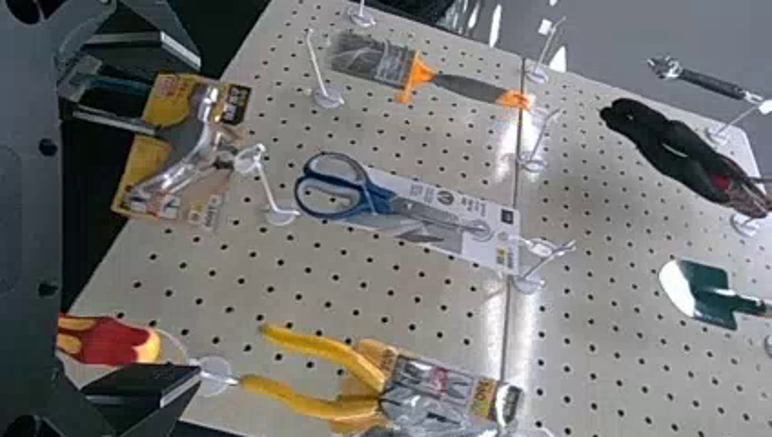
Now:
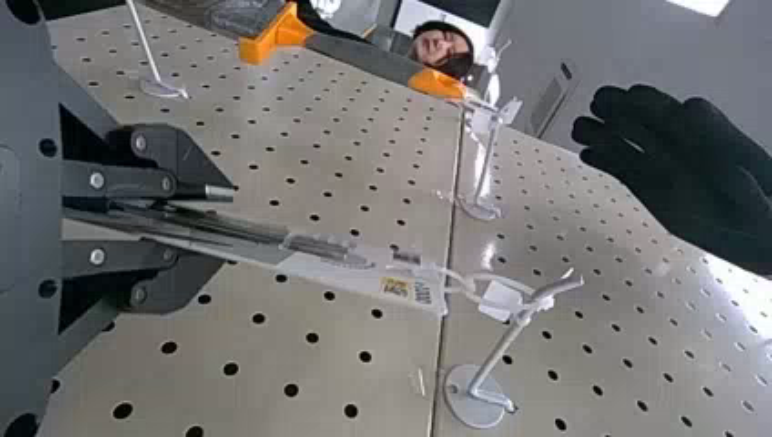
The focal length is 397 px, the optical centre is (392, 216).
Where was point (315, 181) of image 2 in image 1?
[434, 159]
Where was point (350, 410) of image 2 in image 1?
[472, 288]
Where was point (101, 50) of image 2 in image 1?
[280, 69]
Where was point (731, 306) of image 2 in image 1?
[695, 215]
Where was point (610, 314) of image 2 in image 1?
[608, 229]
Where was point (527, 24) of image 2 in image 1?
out of view
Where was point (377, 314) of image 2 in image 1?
hidden
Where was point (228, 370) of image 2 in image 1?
[420, 274]
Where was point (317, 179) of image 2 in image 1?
[435, 157]
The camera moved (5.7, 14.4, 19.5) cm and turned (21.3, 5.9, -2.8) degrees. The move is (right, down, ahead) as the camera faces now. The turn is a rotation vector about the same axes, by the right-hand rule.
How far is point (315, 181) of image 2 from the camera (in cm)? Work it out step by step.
Same point in image 1: (434, 159)
Lens distortion: small
Without the rotation = (434, 159) rotated by (-21.3, -5.9, 2.8) degrees = (392, 310)
Disparity in y = 310 - 181 = 129 px
Pixels from centre = 310 - 216 = 94 px
Depth = (focal length * move down - pixels from centre * move ahead) / disparity = (397 * 14.4 - 94 * 19.5) / 129 = (5716.8 - 1833) / 129 = 3883.8 / 129 = 30.1 cm
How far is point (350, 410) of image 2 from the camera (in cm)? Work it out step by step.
Same point in image 1: (472, 288)
Lens distortion: small
Without the rotation = (472, 288) rotated by (-21.3, -5.9, 2.8) degrees = (431, 461)
Disparity in x = 431 - 350 = 81 px
Pixels from centre = 431 - 392 = 39 px
Depth = (focal length * move right - pixels from centre * move ahead) / disparity = (397 * 5.7 - 39 * 19.5) / 81 = (2262.9 - 760.5) / 81 = 1502.4 / 81 = 18.5 cm
